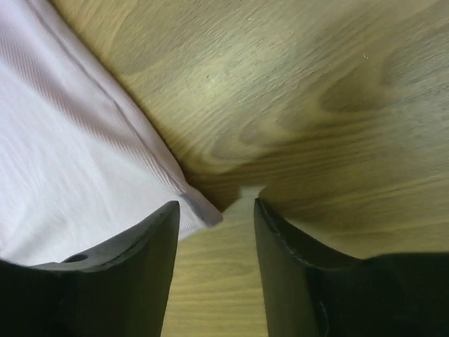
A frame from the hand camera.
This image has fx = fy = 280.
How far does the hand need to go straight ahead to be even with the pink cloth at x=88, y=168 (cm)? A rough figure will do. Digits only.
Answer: 6
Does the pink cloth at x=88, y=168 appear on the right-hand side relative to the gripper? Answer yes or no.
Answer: No
